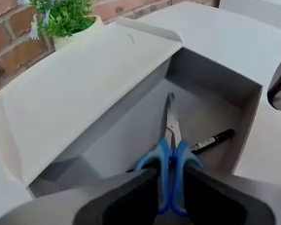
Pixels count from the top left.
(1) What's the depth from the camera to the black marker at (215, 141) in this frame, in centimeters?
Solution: 16 cm
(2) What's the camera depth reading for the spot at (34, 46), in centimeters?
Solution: 28 cm
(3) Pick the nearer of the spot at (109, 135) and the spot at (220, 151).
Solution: the spot at (220, 151)
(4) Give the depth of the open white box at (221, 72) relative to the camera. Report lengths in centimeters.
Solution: 17 cm
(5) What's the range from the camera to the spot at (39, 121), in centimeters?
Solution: 13 cm
